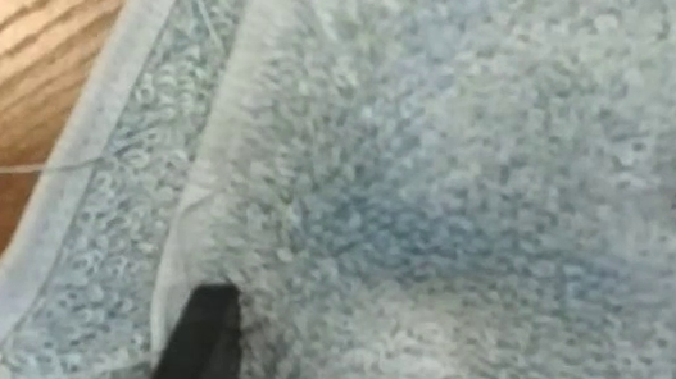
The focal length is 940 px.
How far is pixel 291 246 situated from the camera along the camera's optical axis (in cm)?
15.9

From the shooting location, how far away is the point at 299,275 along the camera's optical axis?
160 millimetres

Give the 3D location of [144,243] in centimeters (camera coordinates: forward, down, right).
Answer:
(16.2, 0.9, -3.3)

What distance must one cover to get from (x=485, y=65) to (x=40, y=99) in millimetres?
77

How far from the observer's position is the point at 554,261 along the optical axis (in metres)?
0.155

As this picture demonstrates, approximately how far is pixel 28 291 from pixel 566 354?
0.093 m

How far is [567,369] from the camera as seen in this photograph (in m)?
0.157

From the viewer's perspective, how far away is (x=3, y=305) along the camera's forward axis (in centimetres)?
16.5

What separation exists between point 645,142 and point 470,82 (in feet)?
0.097

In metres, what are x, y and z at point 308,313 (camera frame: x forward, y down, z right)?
(0.160, 0.021, -0.005)

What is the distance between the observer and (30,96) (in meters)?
0.164

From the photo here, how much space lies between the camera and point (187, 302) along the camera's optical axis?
14.9 centimetres

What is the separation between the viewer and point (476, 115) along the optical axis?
0.153m

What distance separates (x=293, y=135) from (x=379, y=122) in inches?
0.57

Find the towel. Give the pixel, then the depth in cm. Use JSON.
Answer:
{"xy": [603, 69], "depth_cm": 15.1}
